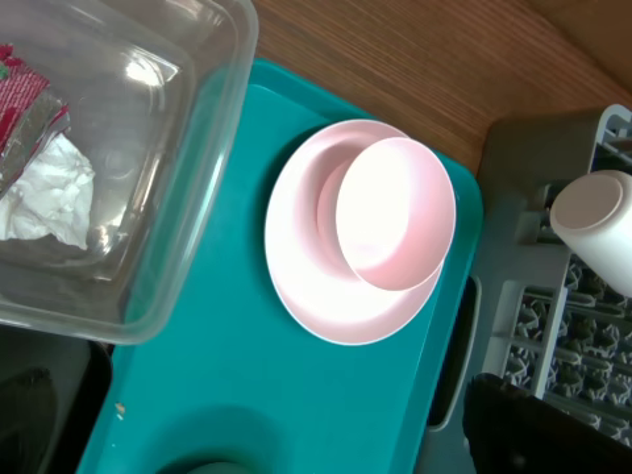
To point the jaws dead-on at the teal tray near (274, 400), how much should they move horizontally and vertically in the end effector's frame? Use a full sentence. In the gripper frame, pointing the fingers straight at the teal tray near (274, 400) calls for a shift of 0.010 meters right and 0.206 meters down.
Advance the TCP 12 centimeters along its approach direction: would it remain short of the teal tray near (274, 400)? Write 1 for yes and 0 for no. 1
